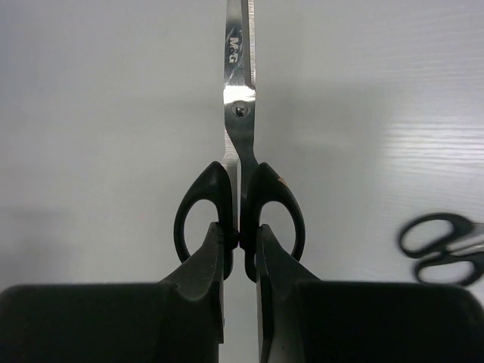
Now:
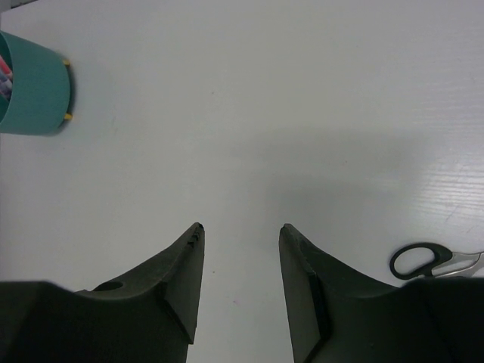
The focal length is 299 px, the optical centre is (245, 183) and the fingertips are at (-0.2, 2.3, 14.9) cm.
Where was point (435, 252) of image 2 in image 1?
[454, 224]
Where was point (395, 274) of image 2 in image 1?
[405, 251]
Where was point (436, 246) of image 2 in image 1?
[454, 216]
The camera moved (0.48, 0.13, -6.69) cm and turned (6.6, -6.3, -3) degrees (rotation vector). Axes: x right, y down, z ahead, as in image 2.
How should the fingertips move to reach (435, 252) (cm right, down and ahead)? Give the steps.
In image 1: (454, 224)
Lens distortion: small
With the camera's turn undone = (454, 224) rotated by (-6.6, 6.3, 3) degrees = (510, 279)
Parallax in x = 510 - 435 = 75 px
Pixels from centre = 510 - 245 = 265 px
Depth = (focal length * move right - pixels from centre * move ahead) / parallax = (299 * 0.48 - 265 * (-6.69)) / 75 = (143.52 - (-1772.85)) / 75 = 1916.37 / 75 = 25.6 cm
Right of the camera ~ 16.5 cm
Down from the camera ~ 6.0 cm
From the fingertips = (right, down, depth) - fingertips = (16.5, 6.0, 25.6) - (-0.2, 2.3, 14.9) = (16.7, 3.7, 10.7) cm
Would the fingertips close on that exact spot? no
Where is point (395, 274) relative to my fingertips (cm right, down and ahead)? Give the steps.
In image 1: (405, 251)
Lens distortion: small
With the camera's turn undone = (405, 251) rotated by (-6.6, 6.3, 3) degrees = (452, 305)
Parallax in x = 452 - 395 = 57 px
Pixels from centre = 452 - 245 = 207 px
Depth = (focal length * move right - pixels from centre * move ahead) / parallax = (299 * 0.48 - 207 * (-6.69)) / 57 = (143.52 - (-1384.83)) / 57 = 1528.35 / 57 = 26.8 cm
Right of the camera ~ 13.7 cm
Down from the camera ~ 8.3 cm
From the fingertips = (right, down, depth) - fingertips = (13.7, 8.3, 26.8) - (-0.2, 2.3, 14.9) = (13.9, 6.0, 11.9) cm
Would the fingertips close on that exact spot? no
